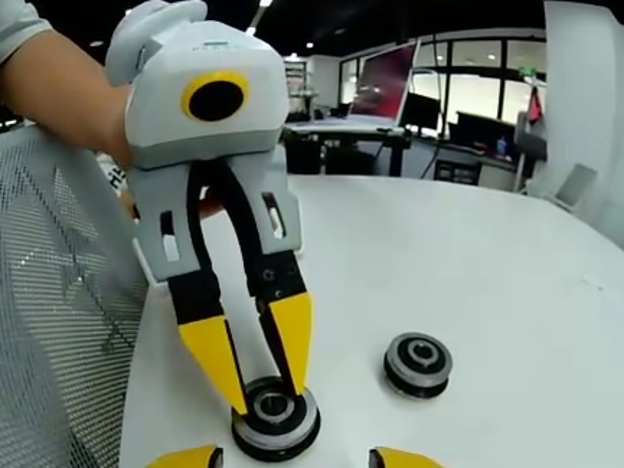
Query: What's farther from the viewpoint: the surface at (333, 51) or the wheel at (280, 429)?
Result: the surface at (333, 51)
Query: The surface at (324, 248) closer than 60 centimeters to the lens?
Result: yes
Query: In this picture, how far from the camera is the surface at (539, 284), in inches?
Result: 11.8 inches
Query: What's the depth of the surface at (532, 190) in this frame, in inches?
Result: 79.7 inches
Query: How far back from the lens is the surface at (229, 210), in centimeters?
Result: 16.3 centimeters
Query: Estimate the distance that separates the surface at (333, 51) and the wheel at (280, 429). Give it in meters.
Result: 5.933 meters
